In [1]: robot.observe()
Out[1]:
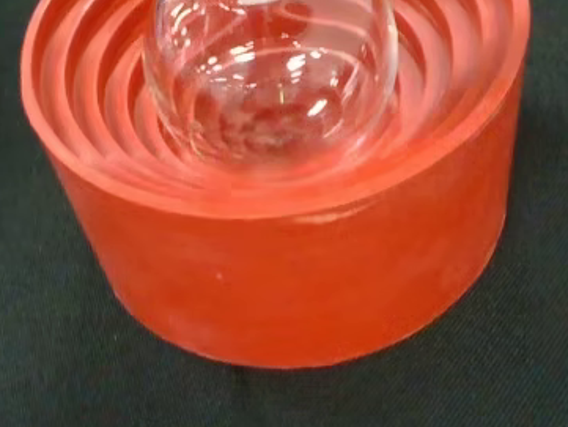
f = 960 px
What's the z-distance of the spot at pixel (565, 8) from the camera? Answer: Around 24.4 cm
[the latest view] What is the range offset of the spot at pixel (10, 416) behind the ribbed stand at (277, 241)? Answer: Around 3.3 cm
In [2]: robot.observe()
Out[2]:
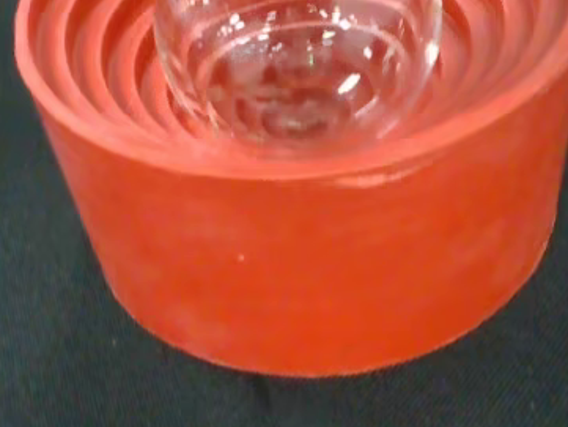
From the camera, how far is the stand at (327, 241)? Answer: Around 13.8 cm
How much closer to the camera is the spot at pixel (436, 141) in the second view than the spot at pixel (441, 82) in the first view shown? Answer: 5.1 cm
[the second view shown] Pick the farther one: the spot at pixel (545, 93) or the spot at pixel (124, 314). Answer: The spot at pixel (124, 314)
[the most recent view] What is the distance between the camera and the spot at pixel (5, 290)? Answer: Around 18.4 cm
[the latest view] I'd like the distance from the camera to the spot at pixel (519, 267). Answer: Around 16.7 cm
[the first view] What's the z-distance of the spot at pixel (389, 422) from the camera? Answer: Around 18.0 cm
